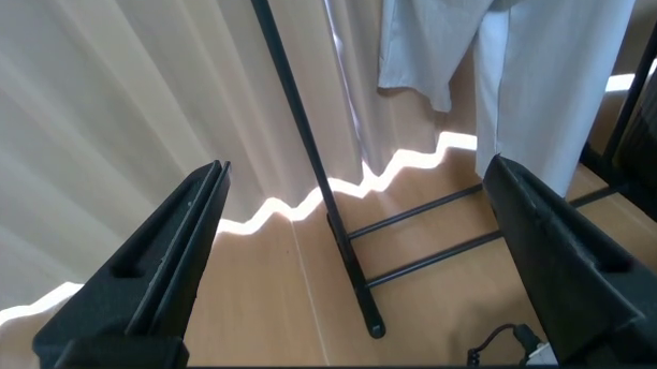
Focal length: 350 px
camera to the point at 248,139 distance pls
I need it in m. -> Looks like 0.809 m.
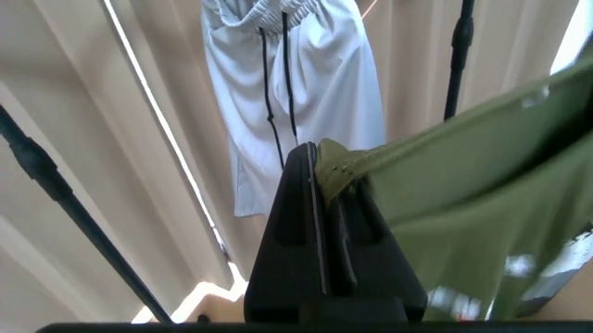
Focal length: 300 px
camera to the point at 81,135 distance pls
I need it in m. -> Looks like 0.575 m.
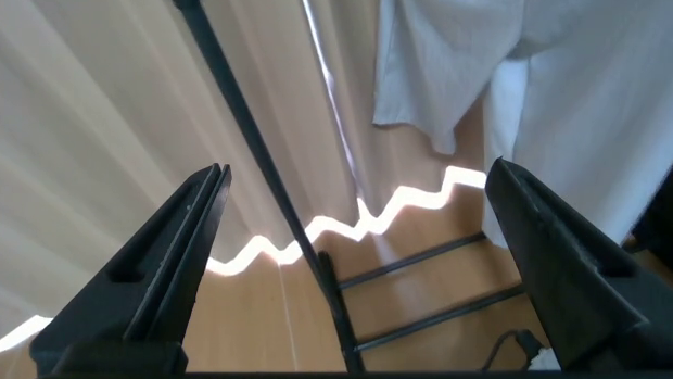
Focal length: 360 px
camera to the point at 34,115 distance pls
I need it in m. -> Looks like 0.547 m.
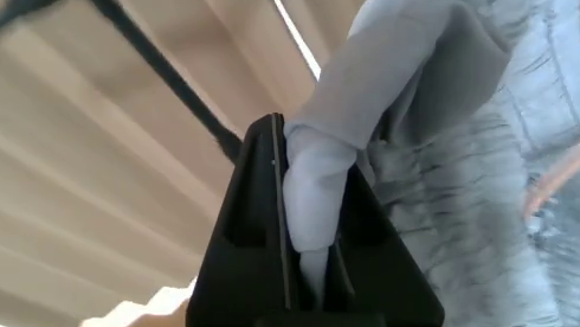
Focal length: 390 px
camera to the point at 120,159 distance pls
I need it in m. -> Looks like 0.749 m.
